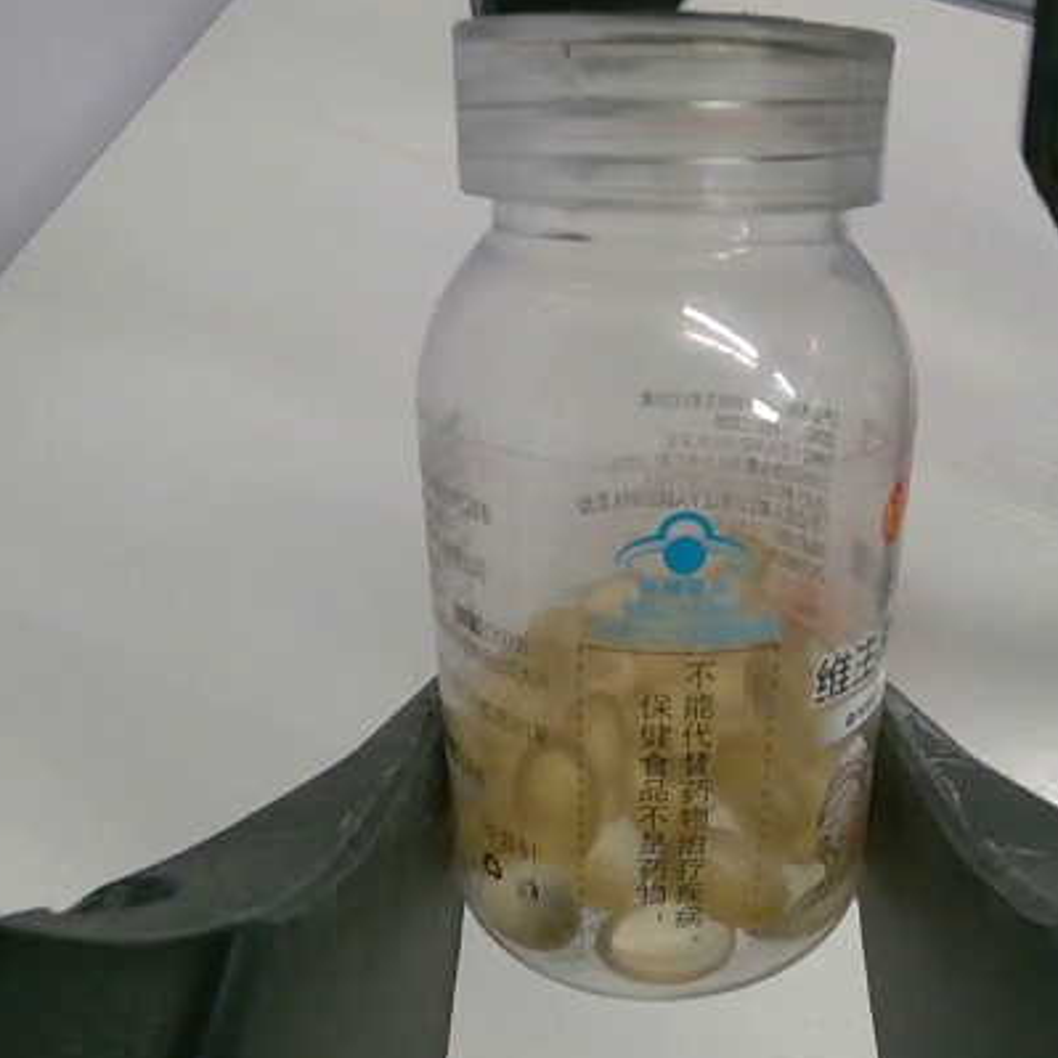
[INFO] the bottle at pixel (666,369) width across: 5cm.
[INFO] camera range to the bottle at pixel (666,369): 9cm.
